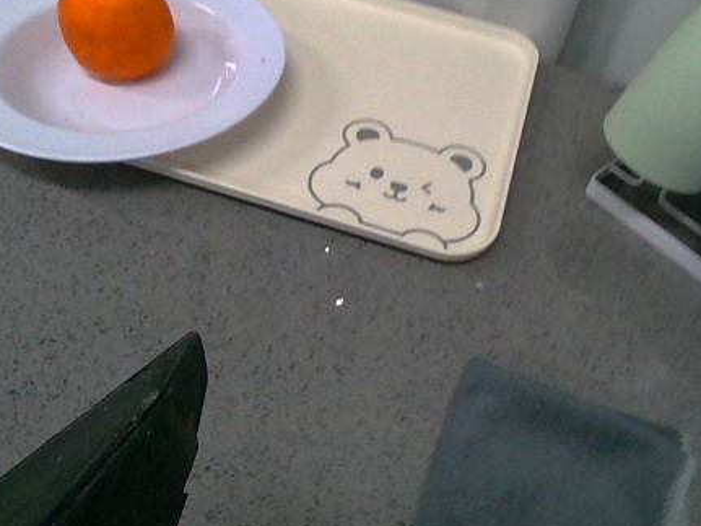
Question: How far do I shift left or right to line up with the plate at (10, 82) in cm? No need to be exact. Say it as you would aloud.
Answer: twenty-seven centimetres left

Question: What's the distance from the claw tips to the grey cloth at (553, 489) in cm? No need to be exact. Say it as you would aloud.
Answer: twenty-four centimetres

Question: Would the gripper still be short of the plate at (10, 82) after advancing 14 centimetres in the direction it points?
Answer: yep

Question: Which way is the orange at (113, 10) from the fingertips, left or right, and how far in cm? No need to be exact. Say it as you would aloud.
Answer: twenty centimetres left

